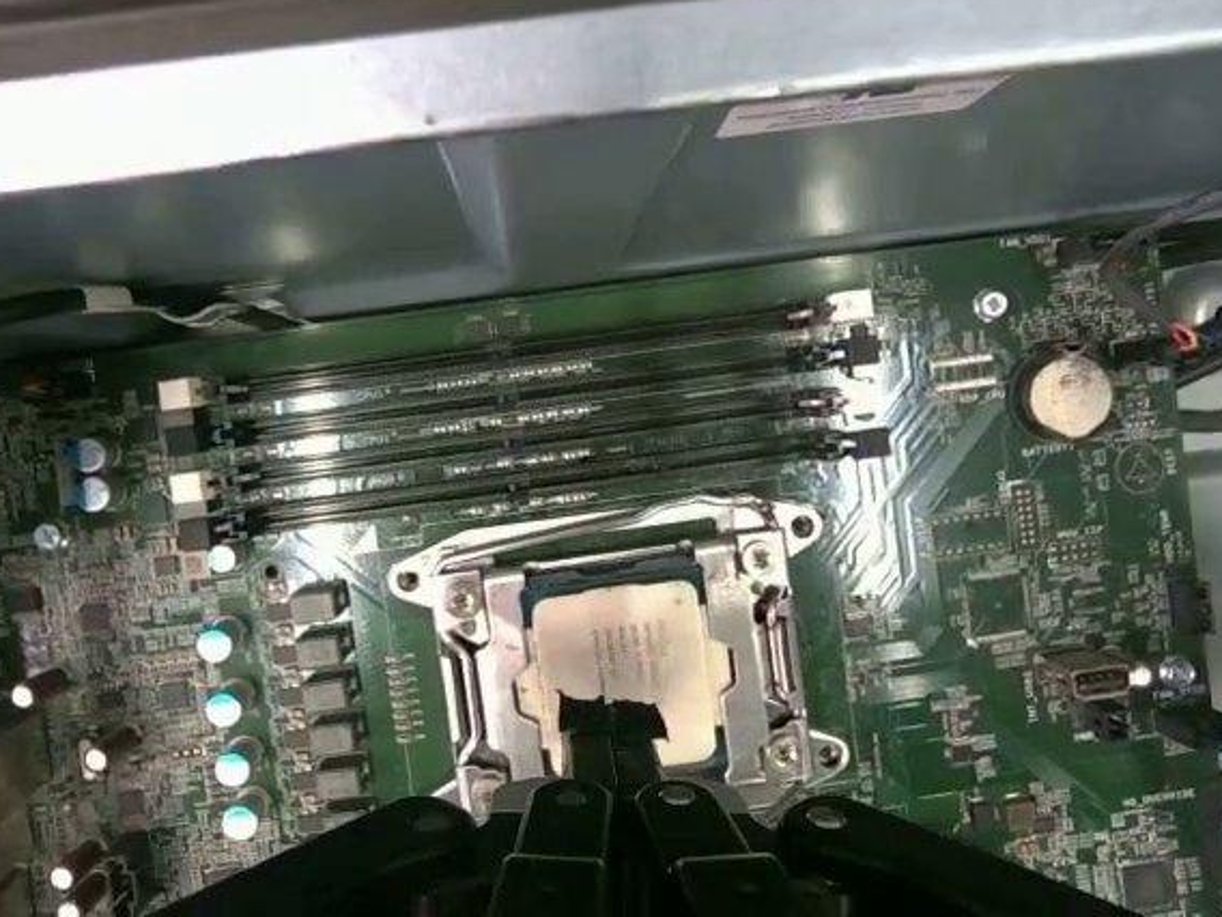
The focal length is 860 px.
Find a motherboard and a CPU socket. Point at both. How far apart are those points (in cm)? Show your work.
Motherboard: at (183, 552), depth ≈ 20.1 cm
CPU socket: at (661, 605), depth ≈ 19.7 cm
Difference in the image plane ≈ 11.3 cm
Depth difference = 20.1 - 19.7 = 0.4 cm
Total distance = √(difference in the image plane² + depth difference²) = √(11.3² + 0.4²) = 11.3 cm
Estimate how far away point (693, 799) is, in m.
0.12
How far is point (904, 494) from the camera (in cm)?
20.6
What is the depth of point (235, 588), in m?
0.20
